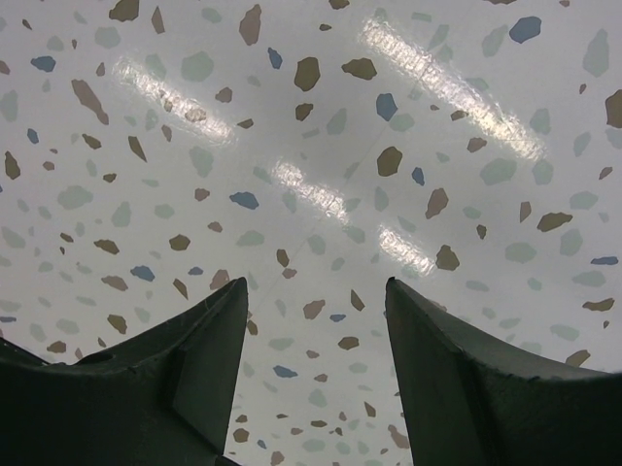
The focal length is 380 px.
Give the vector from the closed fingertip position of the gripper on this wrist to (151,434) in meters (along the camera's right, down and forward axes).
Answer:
(-0.028, 0.016, -0.084)

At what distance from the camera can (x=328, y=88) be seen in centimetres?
22.3

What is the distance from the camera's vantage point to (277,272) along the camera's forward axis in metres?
0.274

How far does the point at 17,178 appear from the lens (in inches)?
10.48

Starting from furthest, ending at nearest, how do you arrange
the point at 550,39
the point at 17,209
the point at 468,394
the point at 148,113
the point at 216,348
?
the point at 17,209, the point at 148,113, the point at 550,39, the point at 216,348, the point at 468,394

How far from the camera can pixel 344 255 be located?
0.263m

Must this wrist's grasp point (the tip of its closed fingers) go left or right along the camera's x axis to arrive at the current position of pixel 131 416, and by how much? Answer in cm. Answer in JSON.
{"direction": "left", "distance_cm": 2.7}

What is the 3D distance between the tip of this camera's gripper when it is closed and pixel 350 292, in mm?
129

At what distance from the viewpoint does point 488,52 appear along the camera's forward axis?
207 mm

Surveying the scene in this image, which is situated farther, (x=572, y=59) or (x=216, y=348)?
(x=572, y=59)

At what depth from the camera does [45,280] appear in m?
0.299

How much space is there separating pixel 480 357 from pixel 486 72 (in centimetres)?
19.1

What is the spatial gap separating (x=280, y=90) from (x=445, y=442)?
0.203m

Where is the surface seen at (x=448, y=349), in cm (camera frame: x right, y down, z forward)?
(2.7, 2.3, 7.8)

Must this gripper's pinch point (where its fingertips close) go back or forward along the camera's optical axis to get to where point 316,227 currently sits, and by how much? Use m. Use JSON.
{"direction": "forward", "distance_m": 0.108}

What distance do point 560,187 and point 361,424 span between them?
0.782 ft

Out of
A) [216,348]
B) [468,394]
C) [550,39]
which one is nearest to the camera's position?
[468,394]

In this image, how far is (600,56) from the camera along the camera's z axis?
7.97 inches

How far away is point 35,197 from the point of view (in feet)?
0.889

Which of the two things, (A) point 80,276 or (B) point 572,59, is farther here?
(A) point 80,276

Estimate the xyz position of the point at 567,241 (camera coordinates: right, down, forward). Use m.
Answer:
(0.160, 0.001, 0.243)

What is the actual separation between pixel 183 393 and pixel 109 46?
0.231 m

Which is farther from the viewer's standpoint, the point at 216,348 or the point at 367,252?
the point at 367,252

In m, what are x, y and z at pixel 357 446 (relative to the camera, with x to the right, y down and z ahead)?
(0.034, 0.182, 0.334)

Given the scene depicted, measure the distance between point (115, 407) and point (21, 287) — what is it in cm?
32.7

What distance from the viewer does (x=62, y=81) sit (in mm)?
237

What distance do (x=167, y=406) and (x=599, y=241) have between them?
27.0 centimetres
